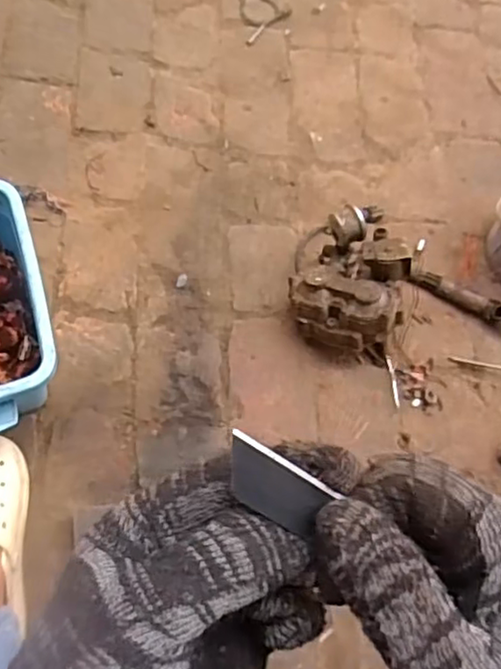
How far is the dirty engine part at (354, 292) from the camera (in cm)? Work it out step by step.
Endpoints: (354, 206), (354, 357)
True span ≈ 20.0 cm
Span in the image = 357 - 206 = 151 px
Focal length ≈ 650 px
Distance from the camera = focal length × true span / span in the image = 650 × 20.0 / 151 = 86.1 cm
